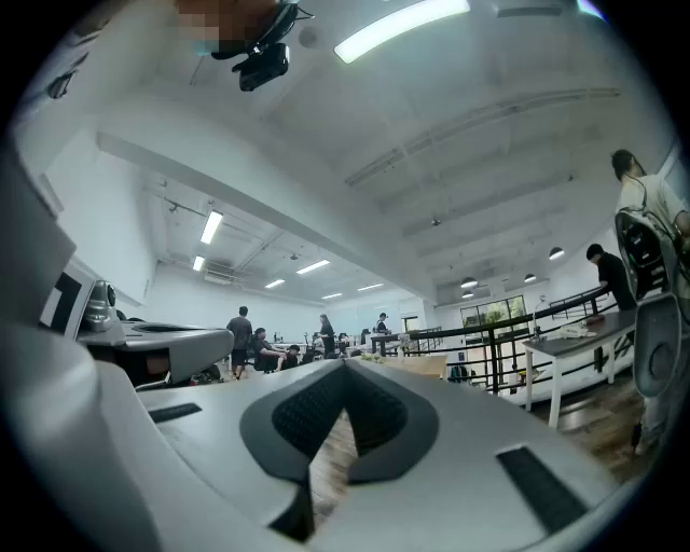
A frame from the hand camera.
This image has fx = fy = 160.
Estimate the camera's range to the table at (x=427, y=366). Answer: Roughly 1.19 metres
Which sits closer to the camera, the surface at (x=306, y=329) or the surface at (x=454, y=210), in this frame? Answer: The surface at (x=454, y=210)
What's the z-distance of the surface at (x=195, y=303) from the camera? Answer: Roughly 4.45 metres
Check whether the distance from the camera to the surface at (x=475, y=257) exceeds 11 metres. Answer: No
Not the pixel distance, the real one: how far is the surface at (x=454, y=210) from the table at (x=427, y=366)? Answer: Roughly 3.75 metres
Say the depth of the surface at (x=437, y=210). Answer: Roughly 3.35 metres
